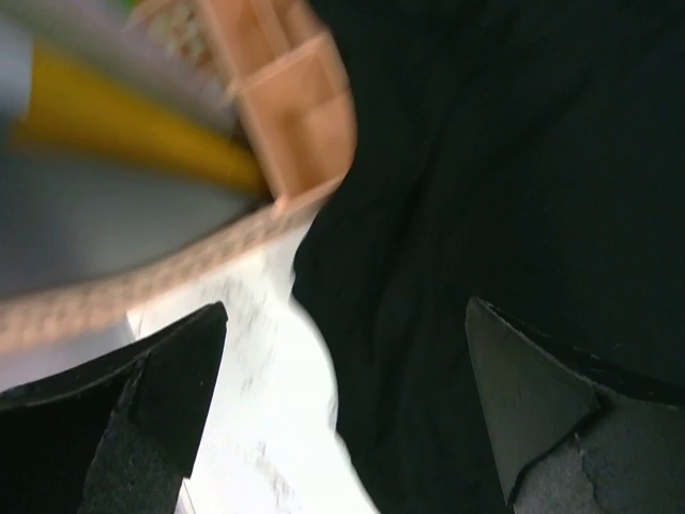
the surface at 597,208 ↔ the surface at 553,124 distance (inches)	2.7
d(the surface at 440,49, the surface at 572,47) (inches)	3.7
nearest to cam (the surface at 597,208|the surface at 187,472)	surface at 187,472
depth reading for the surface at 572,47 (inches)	11.7
